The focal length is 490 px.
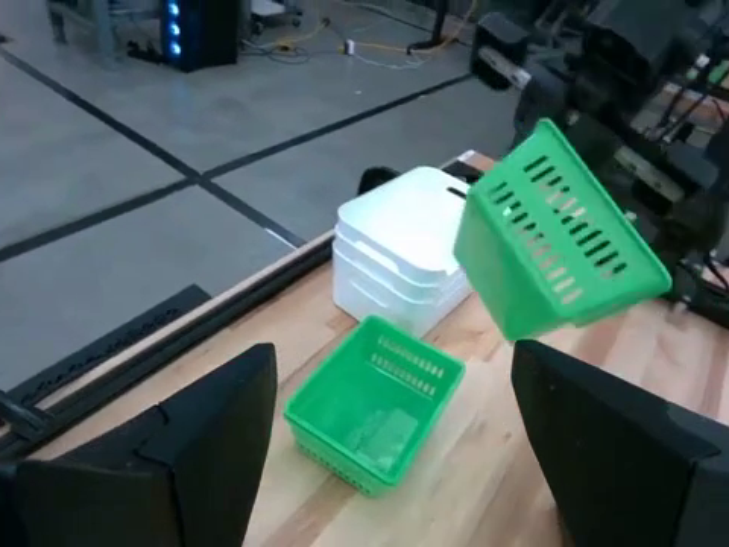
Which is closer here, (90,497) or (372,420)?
(90,497)

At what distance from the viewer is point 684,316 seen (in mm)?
727

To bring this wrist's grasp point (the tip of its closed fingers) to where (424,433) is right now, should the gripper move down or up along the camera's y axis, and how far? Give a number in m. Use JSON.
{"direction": "down", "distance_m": 0.119}

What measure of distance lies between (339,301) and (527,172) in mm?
369

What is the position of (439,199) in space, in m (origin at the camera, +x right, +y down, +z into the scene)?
(0.091, -0.090, 0.607)

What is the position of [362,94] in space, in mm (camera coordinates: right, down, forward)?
(-18, -1233, 3409)

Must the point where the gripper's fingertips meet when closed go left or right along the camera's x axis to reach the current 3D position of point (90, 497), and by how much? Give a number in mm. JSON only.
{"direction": "left", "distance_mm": 32}

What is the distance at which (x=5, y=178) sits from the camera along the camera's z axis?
2022mm

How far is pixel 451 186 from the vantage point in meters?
0.637

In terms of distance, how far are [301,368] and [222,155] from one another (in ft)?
7.079

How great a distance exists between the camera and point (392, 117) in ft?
10.526

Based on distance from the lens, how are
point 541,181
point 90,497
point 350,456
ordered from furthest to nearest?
point 350,456, point 541,181, point 90,497

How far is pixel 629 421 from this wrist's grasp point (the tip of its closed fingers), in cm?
5.1

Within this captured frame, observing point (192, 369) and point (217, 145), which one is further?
point (217, 145)

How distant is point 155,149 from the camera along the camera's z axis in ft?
7.887

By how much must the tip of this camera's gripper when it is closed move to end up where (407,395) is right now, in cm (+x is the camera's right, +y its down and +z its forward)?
(3.8, 10.7, 40.3)

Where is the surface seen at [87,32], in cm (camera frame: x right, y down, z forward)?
(-196.1, -170.3, 340.2)

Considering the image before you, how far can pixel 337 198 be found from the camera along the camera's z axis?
92.79 inches

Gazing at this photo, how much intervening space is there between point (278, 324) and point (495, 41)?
366mm

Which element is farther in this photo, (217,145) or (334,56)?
(334,56)

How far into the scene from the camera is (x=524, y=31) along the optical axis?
0.341m

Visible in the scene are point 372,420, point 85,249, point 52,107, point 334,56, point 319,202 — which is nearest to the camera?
point 372,420

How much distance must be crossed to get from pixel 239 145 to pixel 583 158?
8.054 feet

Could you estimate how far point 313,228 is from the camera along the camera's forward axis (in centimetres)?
213.7

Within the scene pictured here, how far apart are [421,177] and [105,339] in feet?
1.963

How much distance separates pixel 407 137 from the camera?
3.014 m

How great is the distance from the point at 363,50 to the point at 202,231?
9.264 feet
